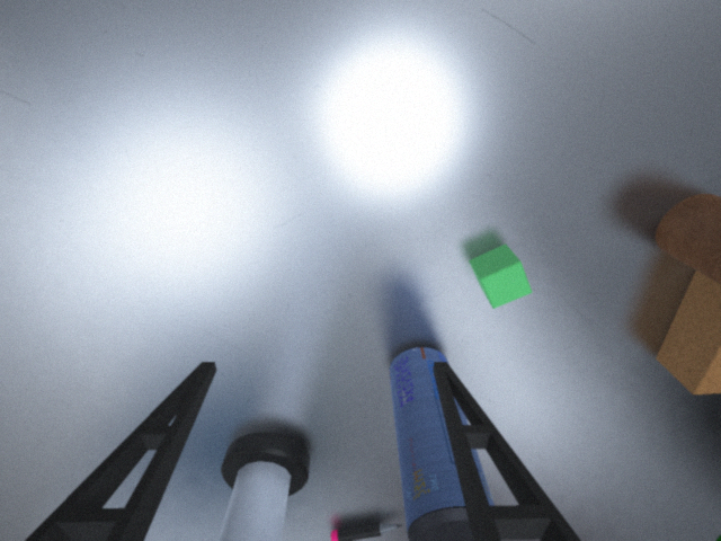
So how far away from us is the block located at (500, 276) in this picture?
Roughly 235 millimeters
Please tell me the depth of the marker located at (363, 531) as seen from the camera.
Roughly 440 millimeters
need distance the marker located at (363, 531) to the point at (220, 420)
Roughly 247 millimeters
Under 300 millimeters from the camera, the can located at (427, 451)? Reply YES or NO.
YES
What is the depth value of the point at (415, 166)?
Roughly 226 millimeters
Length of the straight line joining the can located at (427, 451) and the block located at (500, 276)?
Roughly 122 millimeters
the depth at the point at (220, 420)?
Roughly 347 millimeters
